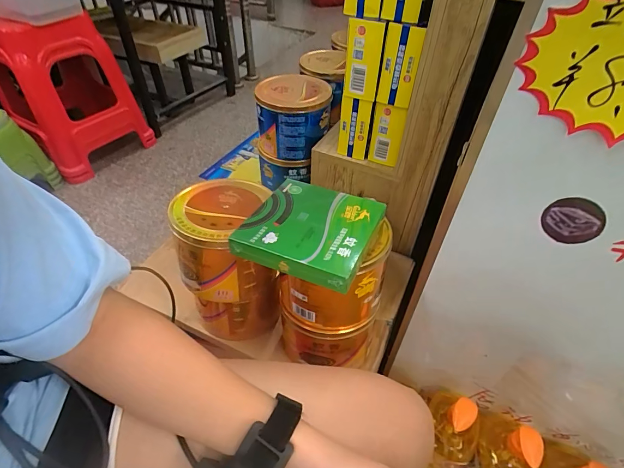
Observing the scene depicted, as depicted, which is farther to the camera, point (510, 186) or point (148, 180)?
point (148, 180)

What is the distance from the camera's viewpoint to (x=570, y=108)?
0.993 feet

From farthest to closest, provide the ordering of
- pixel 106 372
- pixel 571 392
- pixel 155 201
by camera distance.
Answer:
pixel 155 201 → pixel 571 392 → pixel 106 372

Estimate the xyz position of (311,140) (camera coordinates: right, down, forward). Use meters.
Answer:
(-0.001, -0.174, 0.663)

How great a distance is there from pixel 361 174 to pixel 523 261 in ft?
0.972

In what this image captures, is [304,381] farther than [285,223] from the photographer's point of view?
No

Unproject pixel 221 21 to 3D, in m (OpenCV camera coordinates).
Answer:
(-0.438, -1.024, 1.719)

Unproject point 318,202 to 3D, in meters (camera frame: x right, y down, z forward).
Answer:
(0.007, -0.037, 0.426)

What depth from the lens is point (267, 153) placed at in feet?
2.234

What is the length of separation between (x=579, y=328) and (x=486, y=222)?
18.9cm

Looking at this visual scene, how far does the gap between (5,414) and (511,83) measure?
518mm

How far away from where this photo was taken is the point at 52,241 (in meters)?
0.273

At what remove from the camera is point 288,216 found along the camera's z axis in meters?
0.407

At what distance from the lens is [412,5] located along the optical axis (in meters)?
0.495

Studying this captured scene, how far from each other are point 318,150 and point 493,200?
0.327 m

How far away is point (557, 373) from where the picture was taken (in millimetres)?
506

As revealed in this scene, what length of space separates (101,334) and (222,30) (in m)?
1.798

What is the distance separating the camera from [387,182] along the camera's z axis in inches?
23.85

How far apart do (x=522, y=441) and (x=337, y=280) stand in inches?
16.98

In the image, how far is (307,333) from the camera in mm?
455

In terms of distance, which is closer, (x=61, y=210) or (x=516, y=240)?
(x=61, y=210)

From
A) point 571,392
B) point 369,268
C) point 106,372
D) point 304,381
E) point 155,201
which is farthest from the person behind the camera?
point 155,201

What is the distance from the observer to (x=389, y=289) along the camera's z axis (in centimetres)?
64.2
